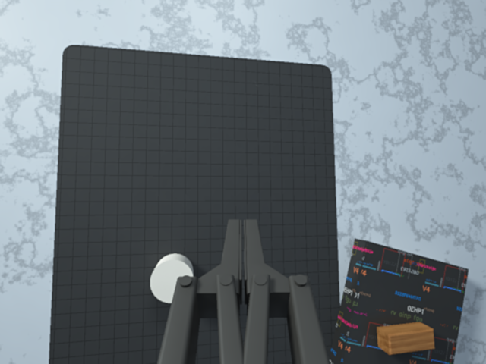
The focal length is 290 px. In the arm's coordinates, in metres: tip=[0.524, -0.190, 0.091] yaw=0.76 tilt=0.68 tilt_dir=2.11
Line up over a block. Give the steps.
Block: pixel (405, 338)
Spot straight below the gripper: (217, 219)
Offset right in the image ≈ 0.166 m
Offset up in the image ≈ -0.108 m
Image right, in the arm's axes = (cos(yaw), sin(yaw)) = (cos(0.76), sin(0.76)) = (0.725, 0.689)
Image up, in the arm's axes = (-sin(yaw), cos(yaw)) = (-0.689, 0.725)
Move = offset right × image right + offset up × image up = 0.166 × (0.725, 0.689) + (-0.108) × (-0.689, 0.725) = (0.195, 0.036) m
New position = tip + move = (0.524, -0.190) + (0.195, 0.036) = (0.719, -0.154) m
Distance to move = √(0.195² + 0.036²) = 0.198 m
Lined up already (within 0.02 m)? 0.198 ≥ 0.02, so no
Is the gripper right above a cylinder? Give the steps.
Cylinder: pixel (169, 275)
Spot straight below the gripper: (217, 219)
Offset right in the image ≈ -0.043 m
Offset up in the image ≈ -0.044 m
Image right, in the arm's axes = (cos(yaw), sin(yaw)) = (cos(0.76), sin(0.76)) = (0.725, 0.689)
Image up, in the arm's axes = (-sin(yaw), cos(yaw)) = (-0.689, 0.725)
Move = offset right × image right + offset up × image up = -0.043 × (0.725, 0.689) + (-0.044) × (-0.689, 0.725) = (-0.001, -0.062) m
New position = tip + move = (0.524, -0.190) + (-0.001, -0.062) = (0.523, -0.252) m
Distance to move = √((-0.001)² + (-0.062)²) = 0.062 m
Lined up (within 0.02 m)? 0.062 ≥ 0.02, so no
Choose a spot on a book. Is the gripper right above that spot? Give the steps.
Book: pixel (397, 300)
Spot straight below the gripper: (217, 219)
Offset right in the image ≈ 0.174 m
Offset up in the image ≈ -0.081 m
Image right, in the arm's axes = (cos(yaw), sin(yaw)) = (cos(0.76), sin(0.76)) = (0.725, 0.689)
Image up, in the arm's axes = (-sin(yaw), cos(yaw)) = (-0.689, 0.725)
Move = offset right × image right + offset up × image up = 0.174 × (0.725, 0.689) + (-0.081) × (-0.689, 0.725) = (0.182, 0.061) m
New position = tip + move = (0.524, -0.190) + (0.182, 0.061) = (0.706, -0.129) m
Distance to move = √(0.182² + 0.061²) = 0.192 m
Lined up (within 0.02 m)? 0.192 ≥ 0.02, so no
